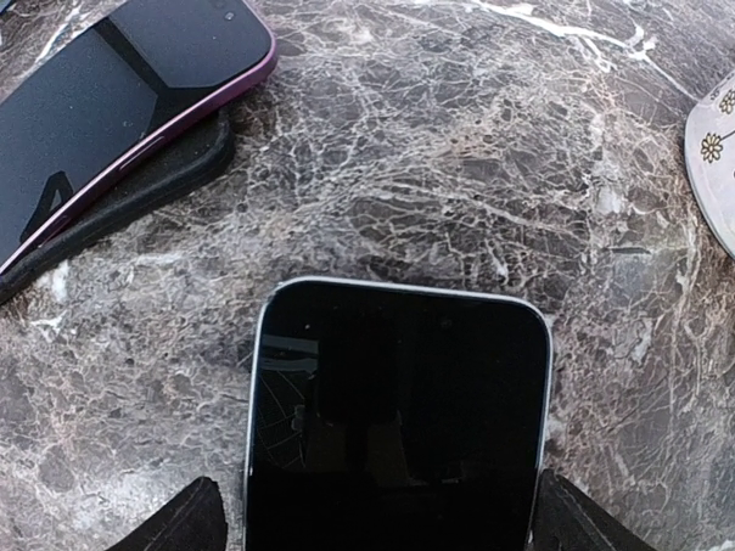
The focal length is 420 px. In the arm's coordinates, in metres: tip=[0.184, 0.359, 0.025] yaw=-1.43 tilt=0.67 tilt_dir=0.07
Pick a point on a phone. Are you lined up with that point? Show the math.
Phone: at (396, 401)
Where the gripper would land if lowered vertically: (377, 494)
Offset right in the picture ≈ 0.006 m
Offset up in the picture ≈ 0.025 m
Picture right, in the arm's axes = (cos(yaw), sin(yaw)) = (cos(-1.43), sin(-1.43)) = (0.140, -0.990)
Picture up, in the arm's axes = (-sin(yaw), cos(yaw)) = (0.990, 0.140)
Move = offset right * picture right + offset up * picture up = 0.006 * (0.140, -0.990) + 0.025 * (0.990, 0.140) = (0.026, -0.002) m
Goal = tip + move = (0.184, 0.359) + (0.026, -0.002) = (0.210, 0.357) m
Distance to move = sqrt(0.026^2 + (-0.002)^2) = 0.026 m
Lined up (within 0.02 m)? 0.026 >= 0.02, so no
